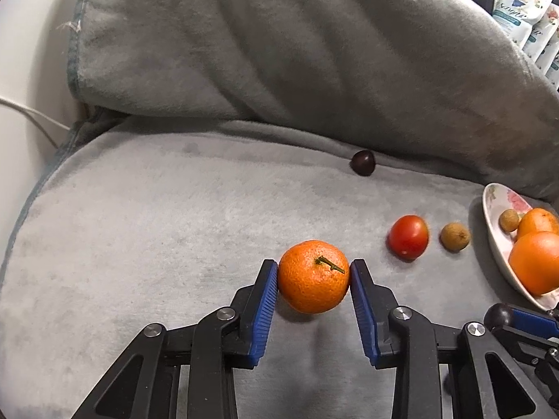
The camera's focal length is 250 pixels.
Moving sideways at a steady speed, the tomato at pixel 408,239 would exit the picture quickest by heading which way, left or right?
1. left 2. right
2

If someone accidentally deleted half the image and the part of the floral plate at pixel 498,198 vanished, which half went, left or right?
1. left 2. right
2

